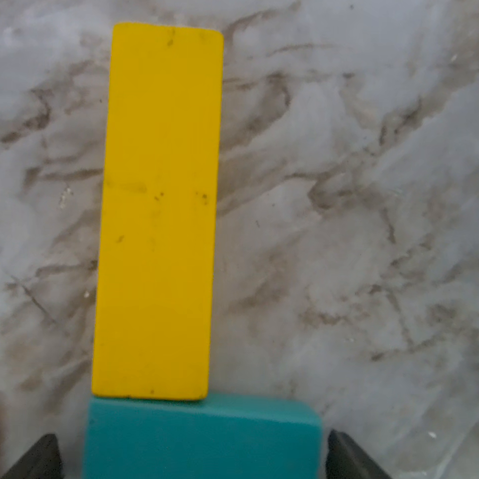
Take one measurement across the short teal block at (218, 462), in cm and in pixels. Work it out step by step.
Real size ≈ 6.0 cm
Endpoints: (84, 452), (319, 471)
Size in pixels = √((319 - 84)² + (471 - 452)²) = 236 px
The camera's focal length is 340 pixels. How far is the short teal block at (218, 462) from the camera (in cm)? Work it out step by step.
Distance from the camera = focal length × real size / size in pixels = 340 × 6.0 / 236 = 8.6 cm
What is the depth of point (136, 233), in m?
0.09
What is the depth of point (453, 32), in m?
0.11
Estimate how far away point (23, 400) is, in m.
0.10
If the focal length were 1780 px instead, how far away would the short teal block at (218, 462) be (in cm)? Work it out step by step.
Distance from the camera = focal length × real size / size in pixels = 1780 × 6.0 / 236 = 45.3 cm
